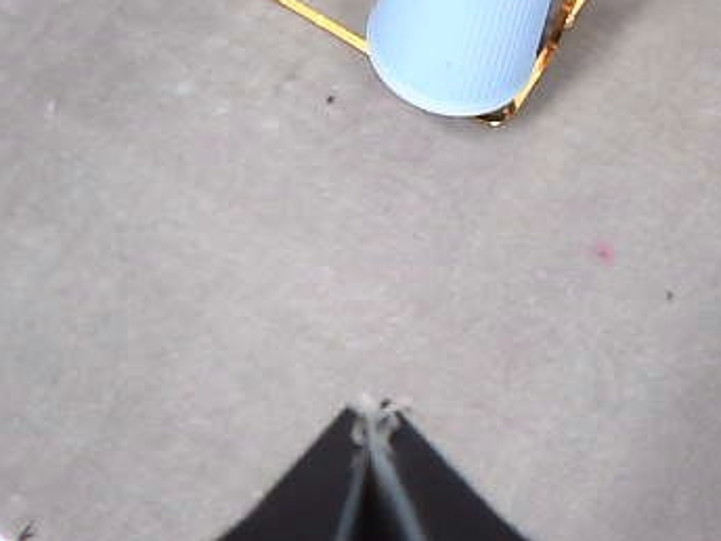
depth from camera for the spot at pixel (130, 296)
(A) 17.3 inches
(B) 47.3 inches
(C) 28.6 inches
(A)

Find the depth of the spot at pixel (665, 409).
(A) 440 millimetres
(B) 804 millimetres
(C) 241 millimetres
(A)

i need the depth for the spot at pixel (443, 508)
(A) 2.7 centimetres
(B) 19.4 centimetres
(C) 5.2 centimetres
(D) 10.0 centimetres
(D)

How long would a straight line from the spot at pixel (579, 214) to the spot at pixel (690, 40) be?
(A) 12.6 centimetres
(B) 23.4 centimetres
(A)

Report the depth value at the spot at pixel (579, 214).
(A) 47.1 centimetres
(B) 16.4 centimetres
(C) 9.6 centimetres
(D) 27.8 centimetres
(A)

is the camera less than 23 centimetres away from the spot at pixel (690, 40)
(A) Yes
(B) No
(B)

